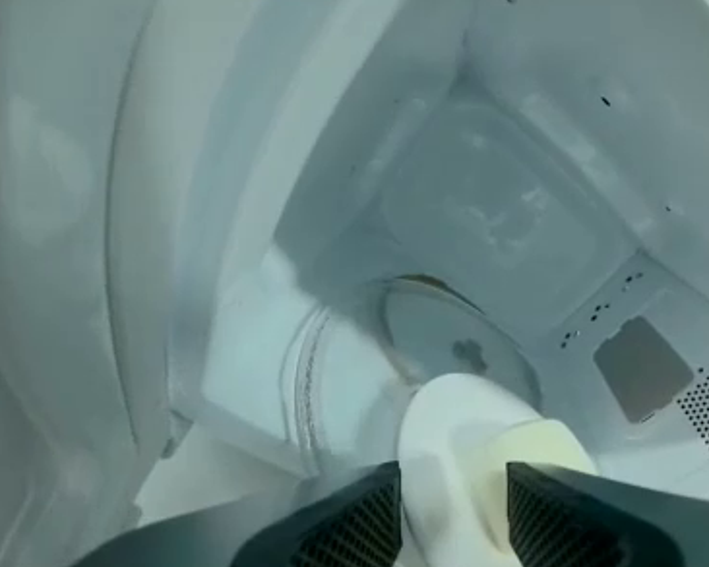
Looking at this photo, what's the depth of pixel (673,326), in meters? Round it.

Around 0.15 m.

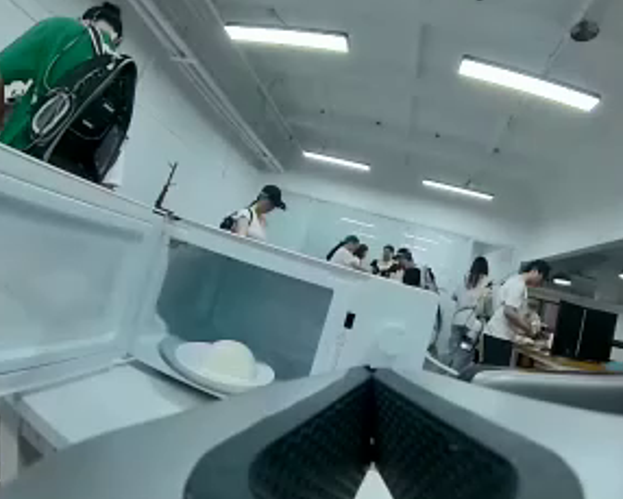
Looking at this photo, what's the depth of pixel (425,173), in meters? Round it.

Around 5.28 m.

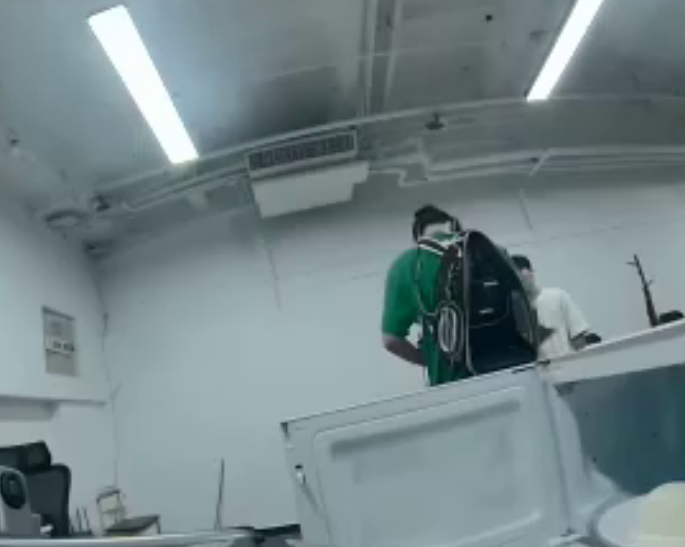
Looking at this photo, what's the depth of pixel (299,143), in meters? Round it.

Around 3.00 m.

